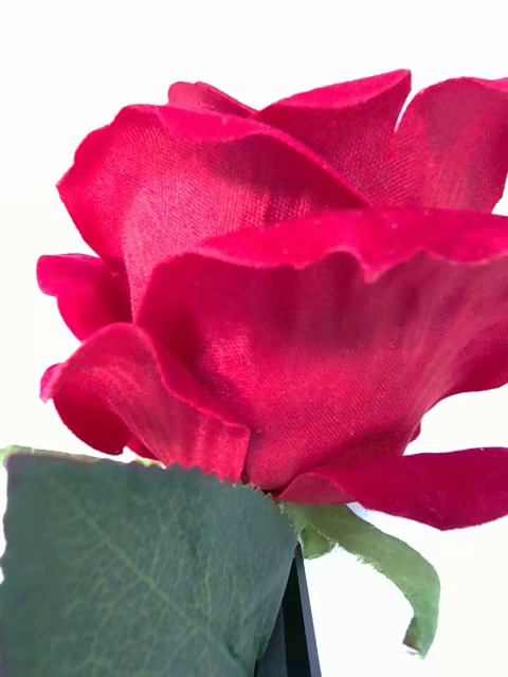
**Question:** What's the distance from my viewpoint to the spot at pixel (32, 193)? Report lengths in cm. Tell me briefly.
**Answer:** About 13.0cm from the camera.

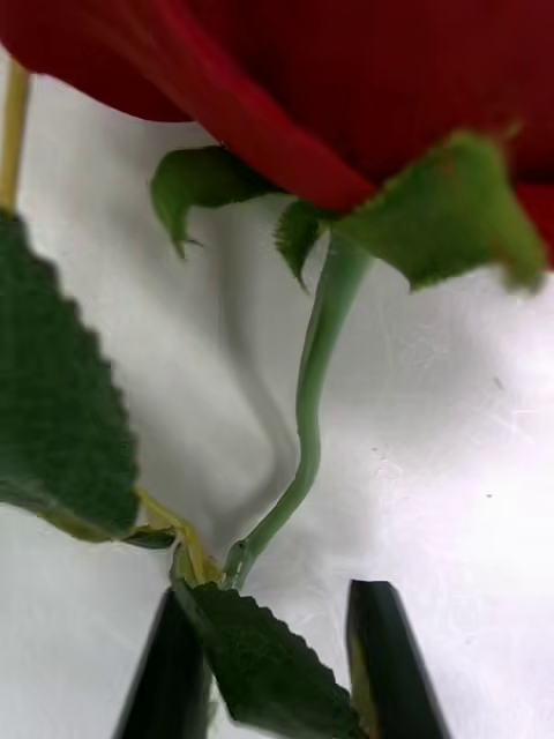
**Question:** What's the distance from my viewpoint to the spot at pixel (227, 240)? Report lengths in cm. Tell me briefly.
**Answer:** About 9.1cm from the camera.

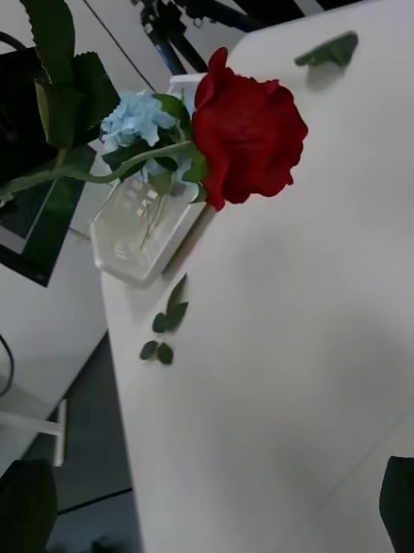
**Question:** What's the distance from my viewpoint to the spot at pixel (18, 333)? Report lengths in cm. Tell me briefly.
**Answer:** About 262.6cm from the camera.

